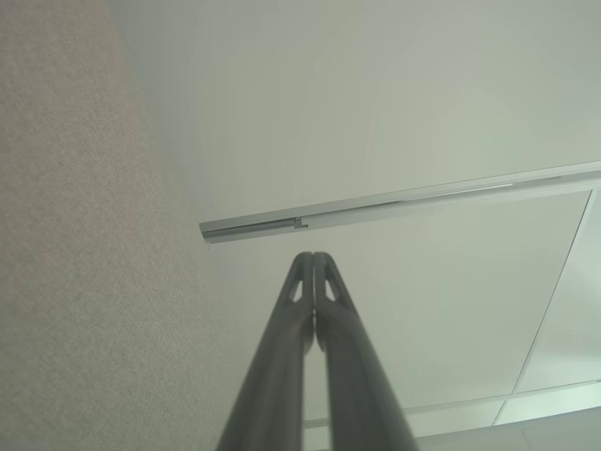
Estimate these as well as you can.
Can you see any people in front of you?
No, nobody is in view.

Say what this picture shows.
It shows my dark gripper fingers in front of smooth pale panels with a metallic strip, beside a beige speckled surface.

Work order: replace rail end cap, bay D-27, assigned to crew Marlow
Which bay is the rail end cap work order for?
The work order is for bay D-27.

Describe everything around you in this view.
A beige, finely speckled surface fills the left side, and smooth pale panels cover the rest. A long metallic strip or track runs across the panels, with another pale strip near the lower right. My dark gripper fingers reach up from the bottom, and they aren't holding anything I can make out.

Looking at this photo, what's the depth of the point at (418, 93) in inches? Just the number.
24.8

